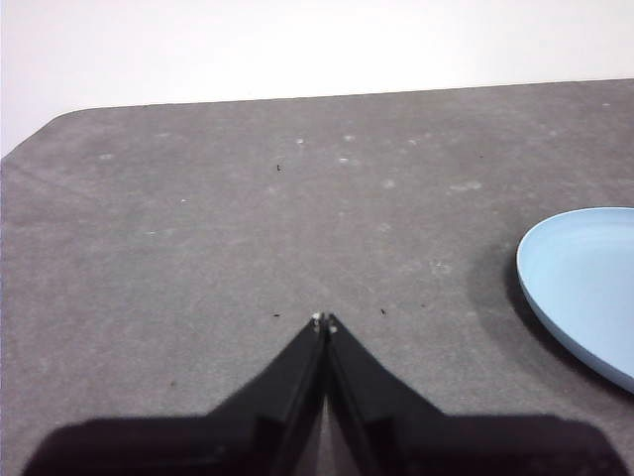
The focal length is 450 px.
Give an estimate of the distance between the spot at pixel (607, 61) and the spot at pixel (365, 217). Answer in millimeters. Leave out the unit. 631
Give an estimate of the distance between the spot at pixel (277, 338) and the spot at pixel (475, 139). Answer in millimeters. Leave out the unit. 401
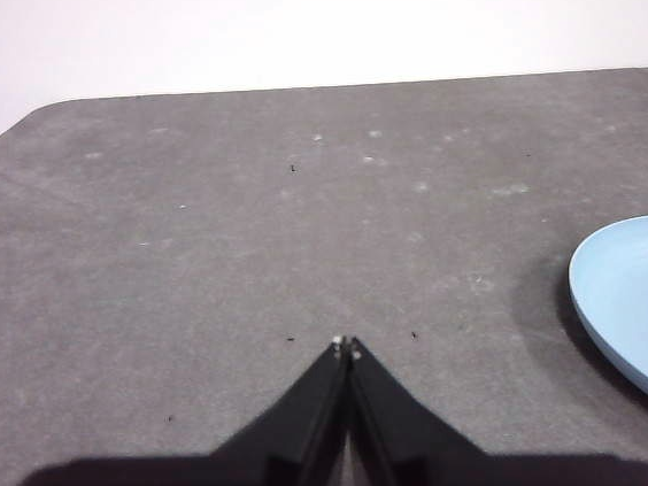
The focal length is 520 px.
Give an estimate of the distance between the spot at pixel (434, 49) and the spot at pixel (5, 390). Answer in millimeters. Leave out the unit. 654
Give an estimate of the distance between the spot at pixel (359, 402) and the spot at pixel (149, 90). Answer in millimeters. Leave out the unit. 729
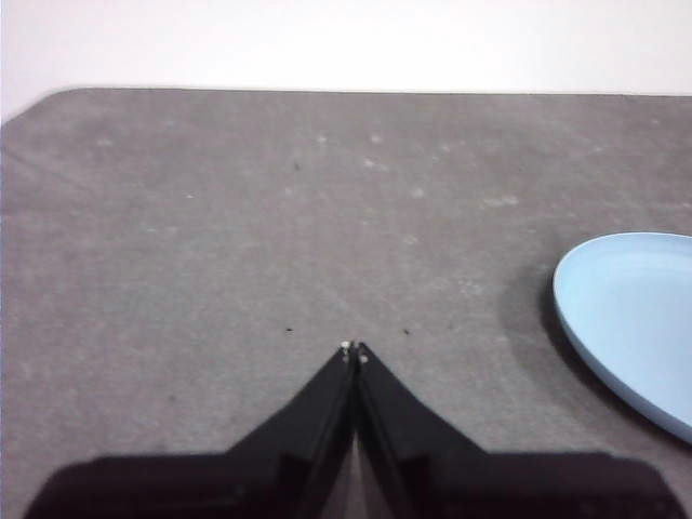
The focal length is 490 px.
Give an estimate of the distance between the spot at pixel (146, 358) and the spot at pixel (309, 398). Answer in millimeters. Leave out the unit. 210
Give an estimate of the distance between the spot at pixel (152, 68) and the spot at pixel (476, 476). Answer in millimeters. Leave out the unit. 768
